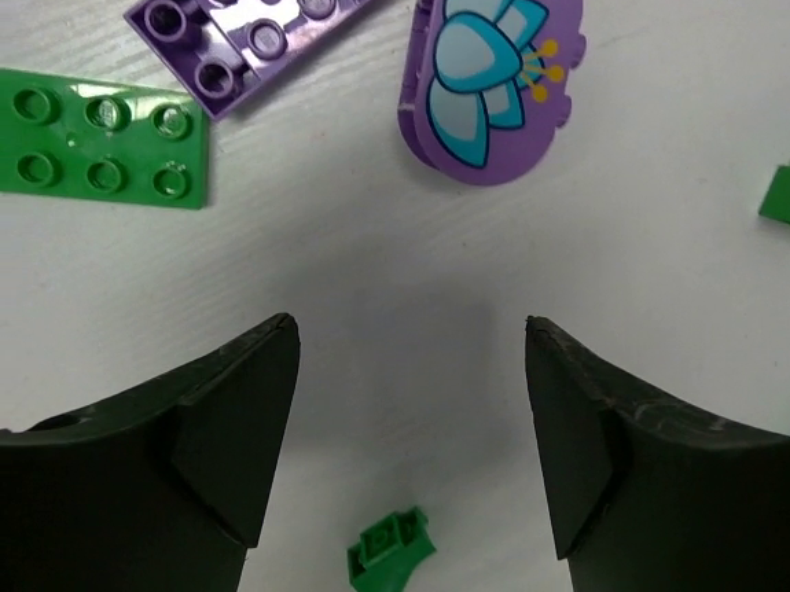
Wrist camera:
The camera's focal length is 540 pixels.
How far left or right of the fingertips is the small green brick at (388, 543)?
Answer: Left: 0.9 centimeters.
Can you tell me the distance from the gripper's fingers to the flat green plate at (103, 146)?
Answer: ~9.5 centimeters.
What is the fingertip distance to the rounded purple flower brick at (492, 57)?
Answer: ~7.4 centimeters.
